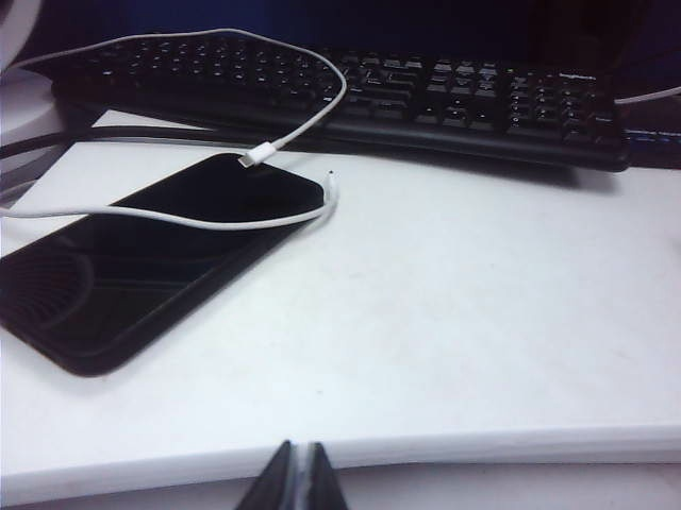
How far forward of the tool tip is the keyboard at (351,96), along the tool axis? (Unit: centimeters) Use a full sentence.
Counting only the direction the gripper points, the keyboard at (351,96) is ahead of the jaw tips by 32.0 cm.

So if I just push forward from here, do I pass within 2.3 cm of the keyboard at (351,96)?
Yes

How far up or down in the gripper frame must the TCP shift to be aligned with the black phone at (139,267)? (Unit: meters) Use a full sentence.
The TCP, moving up or down in the gripper frame to center on the black phone at (139,267), needs to go 0.032 m down.

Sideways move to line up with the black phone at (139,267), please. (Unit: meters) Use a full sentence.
The sideways correction needed to align the end effector with the black phone at (139,267) is 0.087 m left.

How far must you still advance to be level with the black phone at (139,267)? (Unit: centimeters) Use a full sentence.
The gripper's remaining advance to be level with the black phone at (139,267) is 12.5 cm.

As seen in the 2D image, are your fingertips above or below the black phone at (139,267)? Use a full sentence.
In the 2D image, the fingertips are below the black phone at (139,267).

